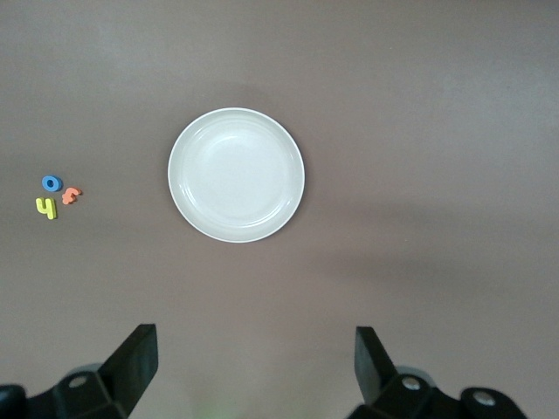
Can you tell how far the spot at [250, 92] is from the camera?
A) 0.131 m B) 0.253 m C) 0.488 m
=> C
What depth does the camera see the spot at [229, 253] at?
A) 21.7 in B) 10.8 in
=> A
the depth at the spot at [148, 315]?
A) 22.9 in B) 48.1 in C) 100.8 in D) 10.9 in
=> A
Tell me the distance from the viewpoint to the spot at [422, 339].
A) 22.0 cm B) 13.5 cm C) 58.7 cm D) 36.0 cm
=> C
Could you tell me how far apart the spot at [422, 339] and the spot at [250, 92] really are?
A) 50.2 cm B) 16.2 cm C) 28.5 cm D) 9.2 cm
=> A
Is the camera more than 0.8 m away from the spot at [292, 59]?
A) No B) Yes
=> A
